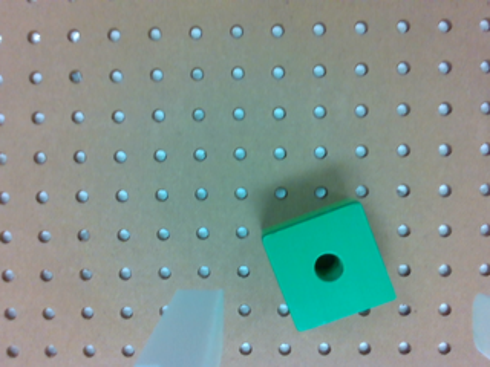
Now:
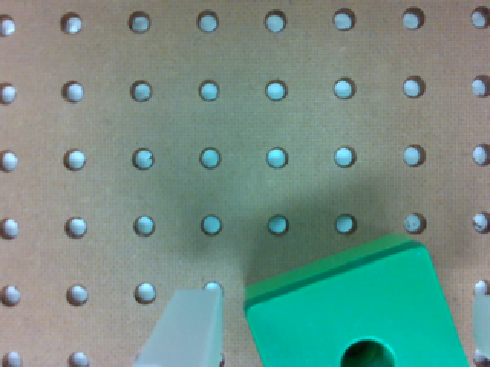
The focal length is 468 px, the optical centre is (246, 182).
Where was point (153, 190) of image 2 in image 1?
[207, 173]
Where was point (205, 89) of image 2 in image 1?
[236, 112]
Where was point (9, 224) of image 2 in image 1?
[123, 193]
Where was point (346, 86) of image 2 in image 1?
[321, 110]
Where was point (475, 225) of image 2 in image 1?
[398, 192]
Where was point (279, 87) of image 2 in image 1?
[280, 110]
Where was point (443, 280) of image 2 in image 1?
[378, 225]
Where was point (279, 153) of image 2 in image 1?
[281, 150]
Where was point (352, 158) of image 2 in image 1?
[325, 153]
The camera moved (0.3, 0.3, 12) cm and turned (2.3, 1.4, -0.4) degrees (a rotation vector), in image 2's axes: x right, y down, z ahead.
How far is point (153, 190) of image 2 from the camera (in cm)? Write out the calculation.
Match in image 1: (207, 173)
Lens distortion: small
Corrected for the turn = (207, 173) rotated by (-2.3, -1.4, 0.4) degrees = (195, 191)
Parallax in x = 195 - 153 = 42 px
Pixels from centre = 195 - 246 = -51 px
Depth = (focal length · move right - pixels from centre · move ahead) / parallax = (468 · 0.3 - (-51) · 12) / 42 = (140.4 - (-612)) / 42 = 752.4 / 42 = 17.9 cm
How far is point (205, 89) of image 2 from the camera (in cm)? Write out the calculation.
Match in image 1: (236, 112)
Lens distortion: small
Corrected for the turn = (236, 112) rotated by (-2.3, -1.4, 0.4) degrees = (225, 131)
Parallax in y = 131 - 89 = 42 px
Pixels from centre = 131 - 182 = -51 px
Depth = (focal length · move down - pixels from centre · move ahead) / parallax = (468 · 0.3 - (-51) · 12) / 42 = (140.4 - (-612)) / 42 = 752.4 / 42 = 17.9 cm
